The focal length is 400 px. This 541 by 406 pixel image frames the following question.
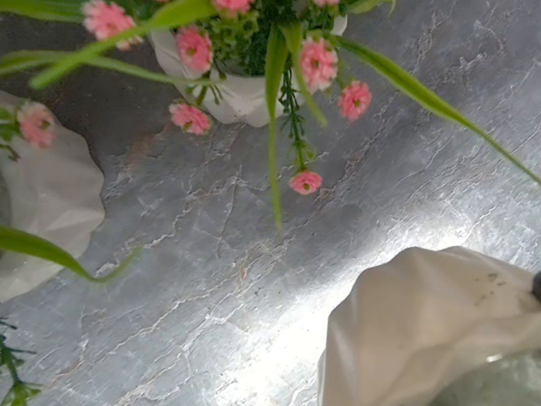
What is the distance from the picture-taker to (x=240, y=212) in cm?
25.4

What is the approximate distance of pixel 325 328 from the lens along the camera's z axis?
26.2 centimetres

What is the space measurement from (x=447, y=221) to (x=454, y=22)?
0.410 ft

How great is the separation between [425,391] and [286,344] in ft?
0.655

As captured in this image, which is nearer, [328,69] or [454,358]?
[454,358]

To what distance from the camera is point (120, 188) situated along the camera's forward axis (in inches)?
9.77

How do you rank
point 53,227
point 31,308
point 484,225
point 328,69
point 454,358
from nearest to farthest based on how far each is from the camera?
point 454,358 < point 328,69 < point 53,227 < point 31,308 < point 484,225

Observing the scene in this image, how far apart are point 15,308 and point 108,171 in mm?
86

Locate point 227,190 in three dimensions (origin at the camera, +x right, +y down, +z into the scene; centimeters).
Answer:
(-2.3, -0.6, 25.3)

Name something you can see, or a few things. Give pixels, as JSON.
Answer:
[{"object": "white faceted pot", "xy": [425, 320]}]

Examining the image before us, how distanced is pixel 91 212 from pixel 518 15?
0.293m

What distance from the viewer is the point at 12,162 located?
168 mm

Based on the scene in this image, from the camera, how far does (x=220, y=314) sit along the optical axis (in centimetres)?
25.6

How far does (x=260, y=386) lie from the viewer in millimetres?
260

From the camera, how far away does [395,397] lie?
0.071 metres

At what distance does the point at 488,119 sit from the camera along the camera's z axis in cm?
26.4

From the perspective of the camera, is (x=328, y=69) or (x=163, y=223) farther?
(x=163, y=223)

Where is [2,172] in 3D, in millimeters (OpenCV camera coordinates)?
(-94, -9, 169)
